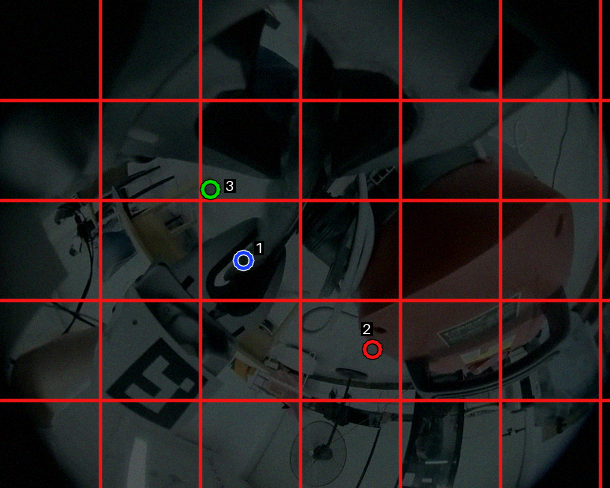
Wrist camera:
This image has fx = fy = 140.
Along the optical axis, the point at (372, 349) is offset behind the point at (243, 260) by 819 millimetres.
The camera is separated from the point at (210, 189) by 704 millimetres.
